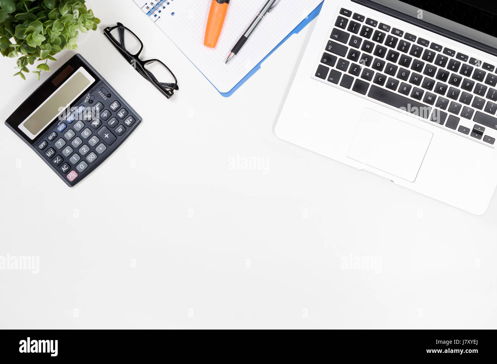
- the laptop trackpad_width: 10.4 centimeters
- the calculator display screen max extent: 12.6 centimeters
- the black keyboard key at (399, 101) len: 9.1 centimeters
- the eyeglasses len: 13.7 centimeters
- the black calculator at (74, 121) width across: 14.9 centimeters
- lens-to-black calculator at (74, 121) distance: 67.9 centimeters
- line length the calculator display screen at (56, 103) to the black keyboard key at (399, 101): 49.2 centimeters
